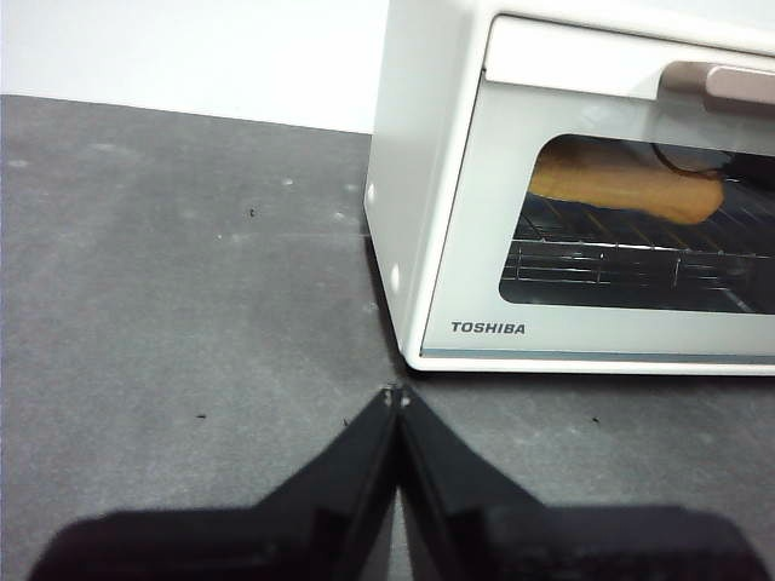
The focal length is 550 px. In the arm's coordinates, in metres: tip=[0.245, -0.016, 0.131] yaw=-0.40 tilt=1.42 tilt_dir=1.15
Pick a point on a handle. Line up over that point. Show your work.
Handle: pixel (728, 87)
Where the gripper would land: below the image
Gap right in the image ≈ 0.112 m
Gap up in the image ≈ 0.120 m
Image right, in the arm's axes = (cos(yaw), sin(yaw)) = (cos(-0.40), sin(-0.40)) = (0.921, -0.389)
Image up, in the arm's axes = (-sin(yaw), cos(yaw)) = (0.389, 0.921)
Move = gap right × image right + gap up × image up = 0.112 × (0.921, -0.389) + 0.120 × (0.389, 0.921) = (0.150, 0.067) m
Target = tip + move = (0.245, -0.016) + (0.150, 0.067) = (0.395, 0.051) m
Distance to move = √(0.150² + 0.067²) = 0.164 m
Lined up before the move (within 0.02 m)? 0.164 ≥ 0.02, so no
